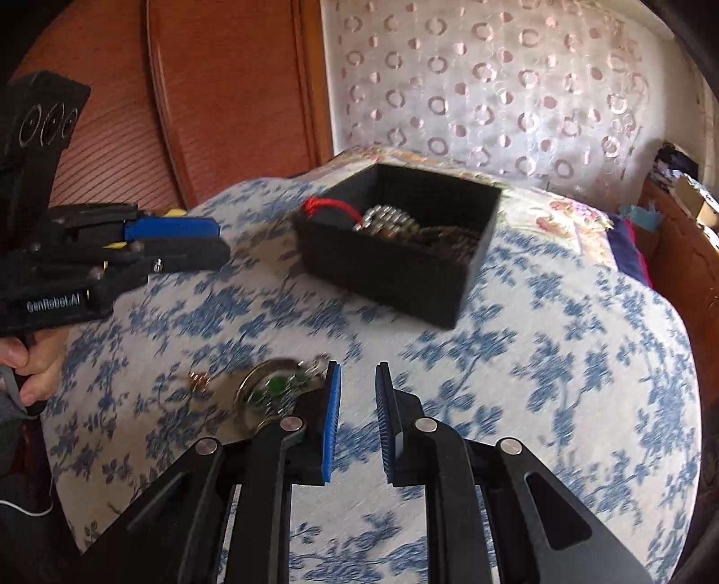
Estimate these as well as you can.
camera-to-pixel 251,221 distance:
0.308m.
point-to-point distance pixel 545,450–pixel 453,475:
0.102m.
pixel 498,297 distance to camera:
0.192m.
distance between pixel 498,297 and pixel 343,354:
0.124m.
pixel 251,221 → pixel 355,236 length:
0.201m.
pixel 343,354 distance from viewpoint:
0.169m.
